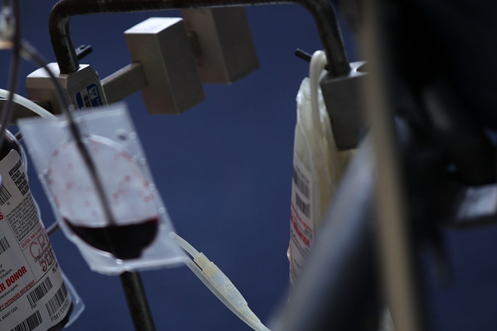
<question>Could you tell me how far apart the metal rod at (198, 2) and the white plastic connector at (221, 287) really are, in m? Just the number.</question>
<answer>0.217</answer>
